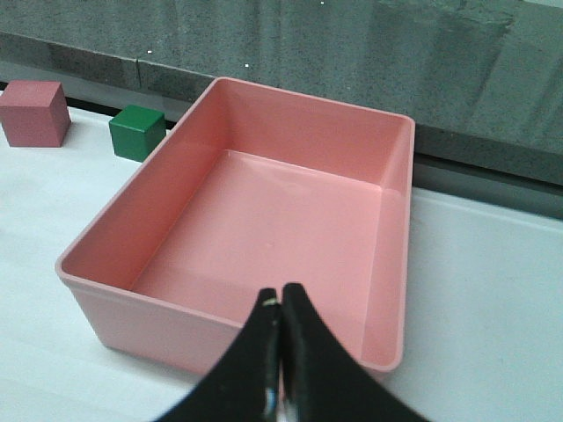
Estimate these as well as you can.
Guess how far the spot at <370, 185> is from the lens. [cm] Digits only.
56.0
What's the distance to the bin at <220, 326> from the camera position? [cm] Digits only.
28.1
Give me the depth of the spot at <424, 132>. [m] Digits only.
0.514
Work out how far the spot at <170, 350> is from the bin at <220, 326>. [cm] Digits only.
7.4
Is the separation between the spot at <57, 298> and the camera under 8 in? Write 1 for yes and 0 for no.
0
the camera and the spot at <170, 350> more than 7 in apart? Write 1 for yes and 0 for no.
1
